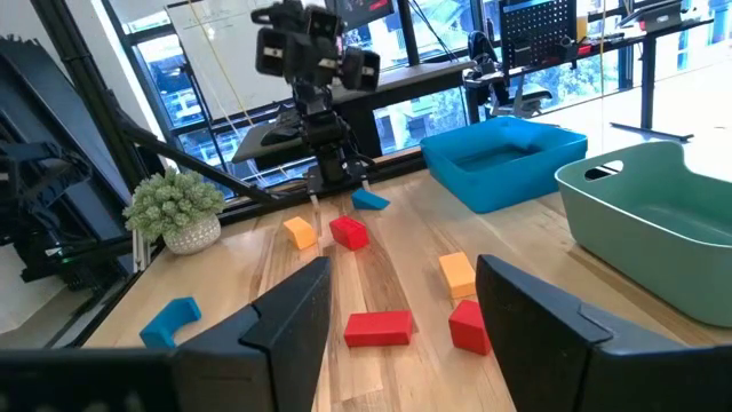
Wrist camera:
(1) If depth is the z coordinate along the optical axis, pointing away from the lens, is the depth of the red block near x=378, y=327 higher than that of the orange cube near x=301, y=232?
Solution: no
(2) For someone facing the lens head-on, which arm, right or left, would have to reach across their body to touch the blue bin near x=488, y=144?
Solution: right
